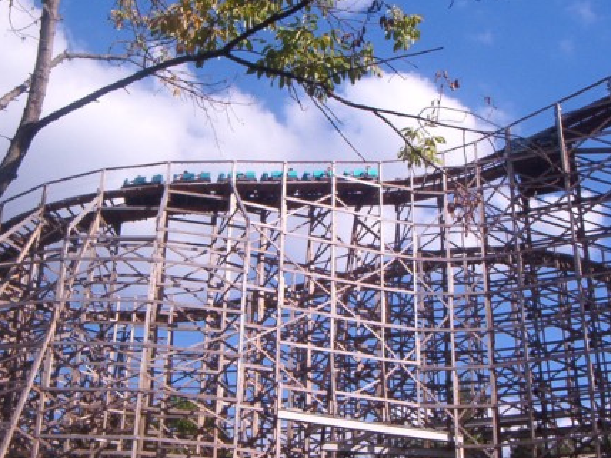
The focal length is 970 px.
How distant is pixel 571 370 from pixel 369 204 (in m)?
5.75

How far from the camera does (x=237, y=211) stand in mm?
20684

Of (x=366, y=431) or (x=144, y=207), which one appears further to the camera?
(x=144, y=207)

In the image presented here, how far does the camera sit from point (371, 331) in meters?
19.3

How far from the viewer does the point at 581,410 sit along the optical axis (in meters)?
18.0

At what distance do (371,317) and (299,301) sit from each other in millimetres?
1780

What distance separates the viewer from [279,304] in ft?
61.6

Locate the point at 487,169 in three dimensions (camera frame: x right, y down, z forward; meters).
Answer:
(4.05, -1.33, 21.39)

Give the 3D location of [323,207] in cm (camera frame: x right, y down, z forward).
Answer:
(38, -45, 2041)

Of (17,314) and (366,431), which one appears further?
(17,314)

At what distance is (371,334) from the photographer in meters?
20.4

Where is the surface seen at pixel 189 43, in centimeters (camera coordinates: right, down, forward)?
(-89, -143, 749)

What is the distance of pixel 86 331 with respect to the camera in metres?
19.4

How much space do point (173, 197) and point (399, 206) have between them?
5.13 m

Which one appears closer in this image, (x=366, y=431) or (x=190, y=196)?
(x=366, y=431)

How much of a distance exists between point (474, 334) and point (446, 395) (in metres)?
1.53

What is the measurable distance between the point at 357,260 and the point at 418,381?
3864mm

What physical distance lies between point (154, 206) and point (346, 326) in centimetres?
520

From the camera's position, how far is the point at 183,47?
7.64 meters

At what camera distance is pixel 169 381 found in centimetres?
1938

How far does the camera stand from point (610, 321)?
61.5 feet
